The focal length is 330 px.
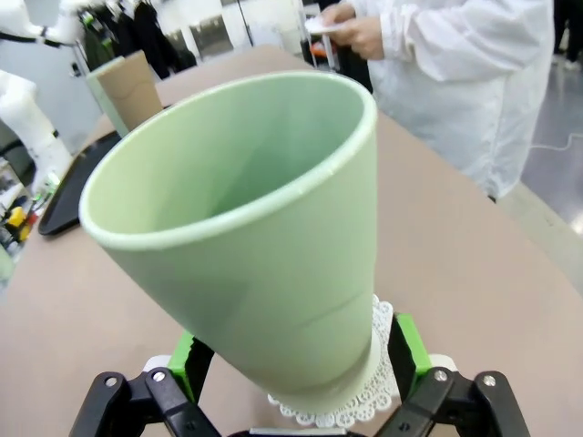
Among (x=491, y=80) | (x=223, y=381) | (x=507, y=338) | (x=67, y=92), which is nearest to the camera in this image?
(x=507, y=338)

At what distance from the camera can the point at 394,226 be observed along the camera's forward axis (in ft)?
0.84

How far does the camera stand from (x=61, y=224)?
15.35 inches

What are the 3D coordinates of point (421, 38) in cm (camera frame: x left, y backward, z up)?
(-18.9, -41.1, 28.0)

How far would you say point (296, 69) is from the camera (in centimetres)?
63.2

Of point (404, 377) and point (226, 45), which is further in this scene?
point (226, 45)

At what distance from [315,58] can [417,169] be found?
3.35m

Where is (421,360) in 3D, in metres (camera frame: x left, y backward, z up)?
(-0.042, -0.097, -0.044)

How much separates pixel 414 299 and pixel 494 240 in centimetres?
8.2

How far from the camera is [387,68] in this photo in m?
0.55

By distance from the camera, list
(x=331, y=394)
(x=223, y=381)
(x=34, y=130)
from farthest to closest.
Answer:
(x=34, y=130)
(x=223, y=381)
(x=331, y=394)

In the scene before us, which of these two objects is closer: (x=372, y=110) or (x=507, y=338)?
(x=372, y=110)

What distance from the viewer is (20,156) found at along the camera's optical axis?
3498mm

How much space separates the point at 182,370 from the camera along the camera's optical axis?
0.09 m

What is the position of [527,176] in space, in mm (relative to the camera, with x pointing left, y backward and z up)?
(-1296, -1499, 282)

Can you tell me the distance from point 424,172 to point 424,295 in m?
0.14

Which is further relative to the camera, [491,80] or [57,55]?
[57,55]

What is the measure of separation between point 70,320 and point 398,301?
301 millimetres

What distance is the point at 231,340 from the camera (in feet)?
0.27

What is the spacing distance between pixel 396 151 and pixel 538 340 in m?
0.23

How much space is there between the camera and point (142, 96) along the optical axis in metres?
0.45

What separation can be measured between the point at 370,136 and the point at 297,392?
107 mm

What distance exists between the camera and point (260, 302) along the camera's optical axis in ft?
0.23
